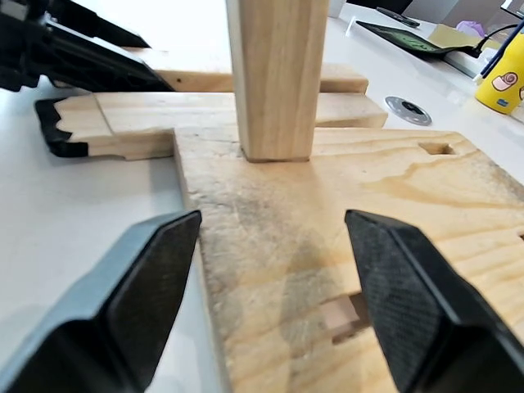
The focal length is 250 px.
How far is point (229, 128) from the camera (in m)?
0.146
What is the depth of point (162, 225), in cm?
7.3
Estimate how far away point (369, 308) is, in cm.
8.1
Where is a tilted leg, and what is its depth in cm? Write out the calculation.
Location: (275, 74)
Edges: (233, 81), (320, 81)
Apparent span = 320 - 233 = 87 px
Real span ~ 4.1 cm
Depth = focal length * real span / apparent span = 250 * 4.1 / 87 = 11.8 cm
